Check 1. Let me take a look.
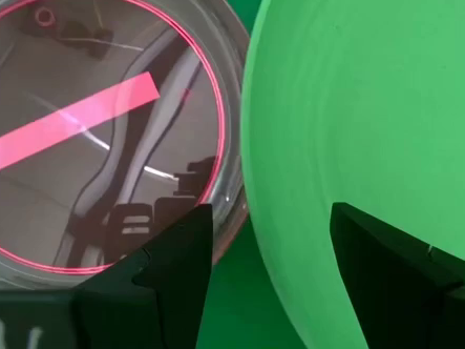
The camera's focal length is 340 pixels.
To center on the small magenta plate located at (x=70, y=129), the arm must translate left.
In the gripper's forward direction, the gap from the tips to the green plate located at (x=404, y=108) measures 4 cm.
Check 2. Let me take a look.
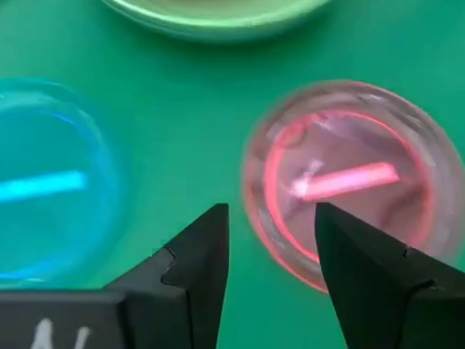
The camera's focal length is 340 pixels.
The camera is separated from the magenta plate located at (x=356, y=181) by 25 cm.
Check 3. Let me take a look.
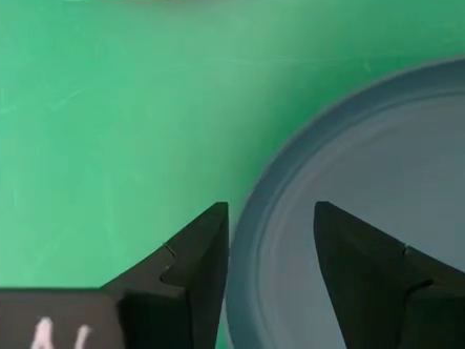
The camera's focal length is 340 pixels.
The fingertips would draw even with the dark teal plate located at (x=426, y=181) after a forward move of 4 cm.
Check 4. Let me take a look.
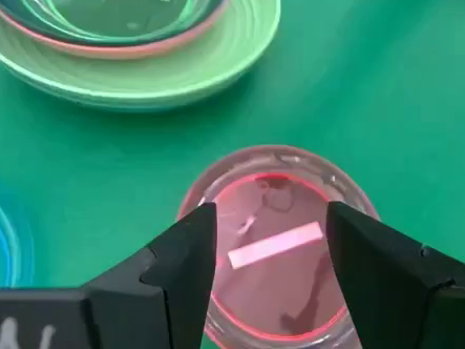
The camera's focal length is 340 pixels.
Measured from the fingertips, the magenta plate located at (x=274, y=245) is 14 cm away.
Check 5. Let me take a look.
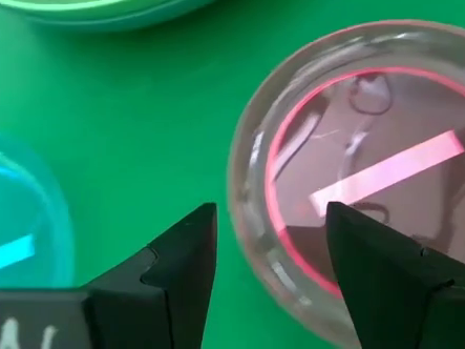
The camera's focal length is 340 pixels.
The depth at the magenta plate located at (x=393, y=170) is 16 cm.
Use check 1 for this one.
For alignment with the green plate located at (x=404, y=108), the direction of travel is right.
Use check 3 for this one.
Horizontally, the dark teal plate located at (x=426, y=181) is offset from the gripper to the right.
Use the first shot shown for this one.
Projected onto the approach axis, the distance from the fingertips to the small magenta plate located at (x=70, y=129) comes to 4 cm.
